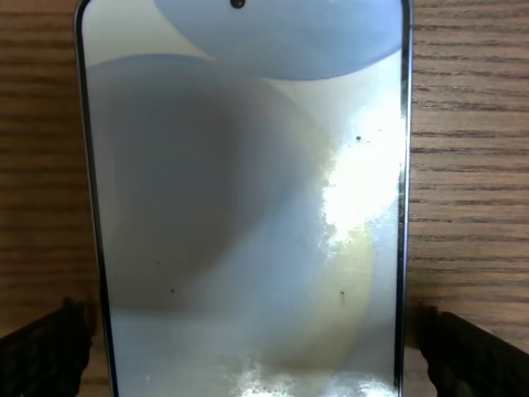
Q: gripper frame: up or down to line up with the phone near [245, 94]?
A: up
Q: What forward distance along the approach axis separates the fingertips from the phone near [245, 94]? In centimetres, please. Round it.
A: 1
